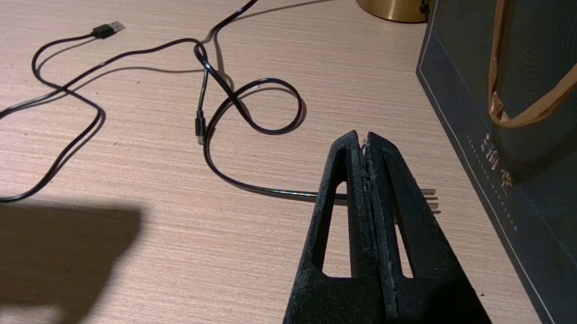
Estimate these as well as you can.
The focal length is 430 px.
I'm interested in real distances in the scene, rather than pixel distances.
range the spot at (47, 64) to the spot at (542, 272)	0.496 meters
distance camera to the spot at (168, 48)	0.484 meters
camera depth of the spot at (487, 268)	0.302 meters
